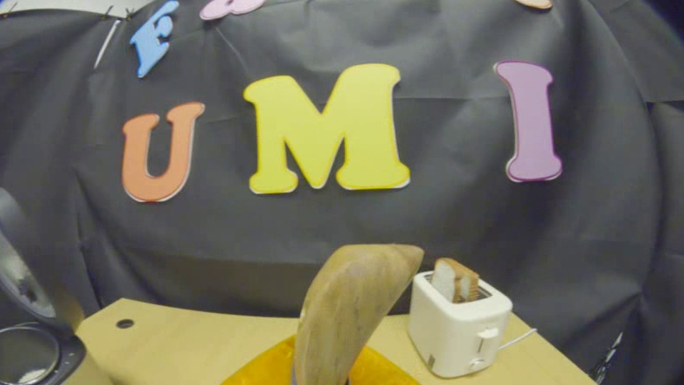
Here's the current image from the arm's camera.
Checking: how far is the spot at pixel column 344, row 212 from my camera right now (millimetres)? In camera coordinates, the spot at pixel column 344, row 212 has a depth of 590 mm.
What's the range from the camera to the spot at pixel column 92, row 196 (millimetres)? From where the picture was taken, the spot at pixel column 92, row 196 is about 688 mm away.
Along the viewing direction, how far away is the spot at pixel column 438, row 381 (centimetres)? From where the picture was taken, the spot at pixel column 438, row 381 is about 35.5 cm away.
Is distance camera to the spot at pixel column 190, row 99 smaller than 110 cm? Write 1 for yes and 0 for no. 1
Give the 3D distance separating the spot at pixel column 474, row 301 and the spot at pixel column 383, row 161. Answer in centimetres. The segment joining the spot at pixel column 474, row 301 and the spot at pixel column 383, row 161 has a length of 34.0 cm.
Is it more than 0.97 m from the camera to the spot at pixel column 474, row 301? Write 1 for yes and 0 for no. 0
